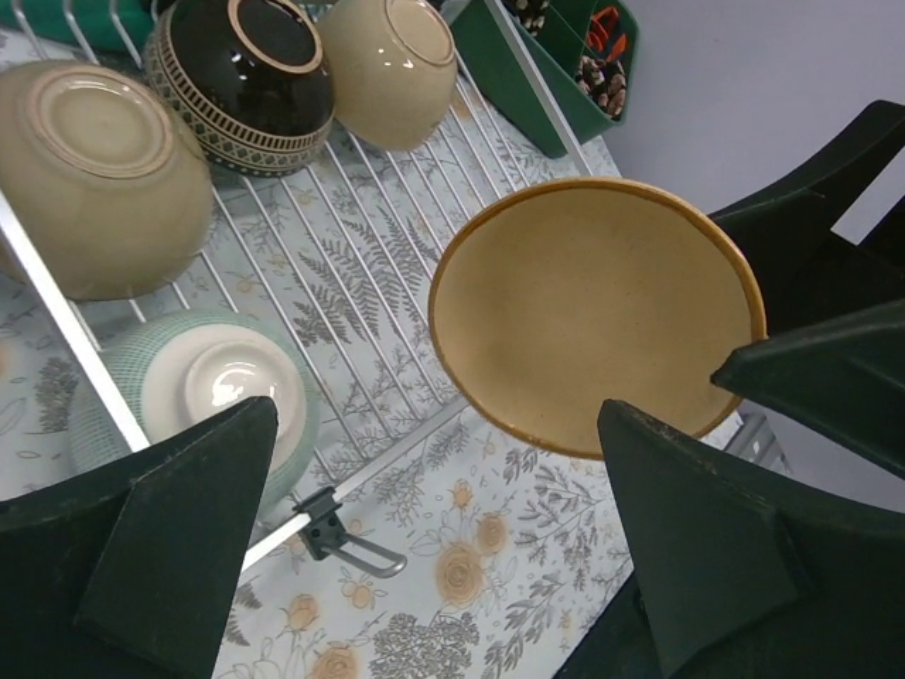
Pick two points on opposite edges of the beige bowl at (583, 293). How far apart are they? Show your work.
Real span ≈ 10.9 cm
Edge pixels: (437, 350), (754, 280)
Apparent span = √((754 - 437)² + (350 - 280)²) = 325 px
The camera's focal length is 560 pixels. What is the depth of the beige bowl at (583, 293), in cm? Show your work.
Distance = focal length · real span / apparent span = 560 · 10.9 / 325 = 18.8 cm
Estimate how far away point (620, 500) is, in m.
0.135
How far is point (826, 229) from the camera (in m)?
0.231
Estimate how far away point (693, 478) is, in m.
0.095
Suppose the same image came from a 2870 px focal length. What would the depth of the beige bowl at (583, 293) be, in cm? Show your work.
Distance = focal length · real span / apparent span = 2870 · 10.9 / 325 = 96.3 cm
